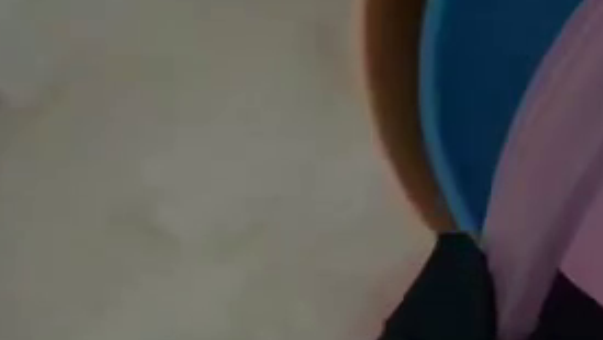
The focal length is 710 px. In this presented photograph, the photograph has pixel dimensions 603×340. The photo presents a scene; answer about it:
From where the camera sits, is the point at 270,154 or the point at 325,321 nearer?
the point at 270,154

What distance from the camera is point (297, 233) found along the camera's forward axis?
0.248 meters

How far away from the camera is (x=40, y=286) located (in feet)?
0.882

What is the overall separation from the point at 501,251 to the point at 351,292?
167mm

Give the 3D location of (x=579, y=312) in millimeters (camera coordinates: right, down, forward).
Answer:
(30, 15, 73)

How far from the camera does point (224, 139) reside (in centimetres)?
23.8

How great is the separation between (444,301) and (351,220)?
0.165m

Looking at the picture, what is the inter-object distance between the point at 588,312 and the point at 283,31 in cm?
16.3

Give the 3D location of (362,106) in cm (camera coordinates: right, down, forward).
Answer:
(2.0, -2.0, 22.6)

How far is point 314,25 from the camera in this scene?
0.717 ft

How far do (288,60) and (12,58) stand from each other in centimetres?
8.5

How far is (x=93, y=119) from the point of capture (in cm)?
24.1

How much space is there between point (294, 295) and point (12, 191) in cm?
10.0

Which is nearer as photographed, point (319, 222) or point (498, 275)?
point (498, 275)

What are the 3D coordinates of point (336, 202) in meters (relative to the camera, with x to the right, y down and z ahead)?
(0.013, 0.011, 0.242)

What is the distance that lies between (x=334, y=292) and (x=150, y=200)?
70 millimetres

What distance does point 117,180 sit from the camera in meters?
0.249

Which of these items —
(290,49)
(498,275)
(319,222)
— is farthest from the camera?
(319,222)

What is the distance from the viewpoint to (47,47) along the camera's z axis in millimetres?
233

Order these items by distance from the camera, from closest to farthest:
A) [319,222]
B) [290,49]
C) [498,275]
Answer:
[498,275], [290,49], [319,222]

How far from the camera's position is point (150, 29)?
0.743 feet

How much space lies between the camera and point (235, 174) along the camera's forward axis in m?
0.242
